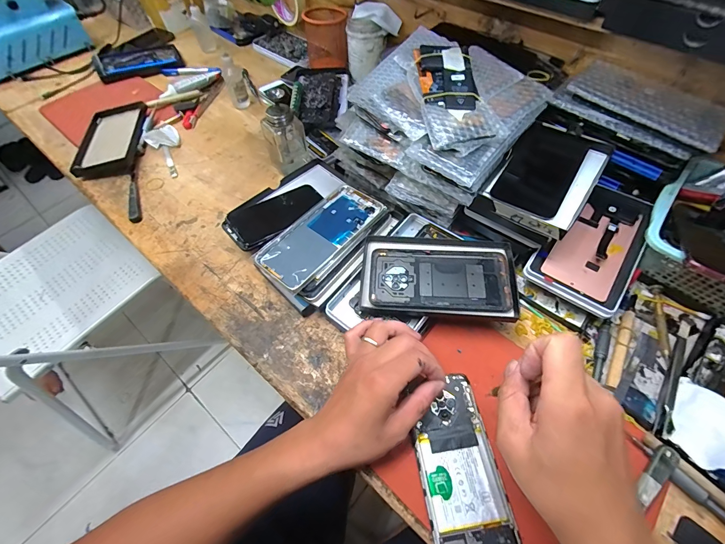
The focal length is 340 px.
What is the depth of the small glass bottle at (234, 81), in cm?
63.9
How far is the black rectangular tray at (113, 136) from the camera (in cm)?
61.0
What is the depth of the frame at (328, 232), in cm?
43.3
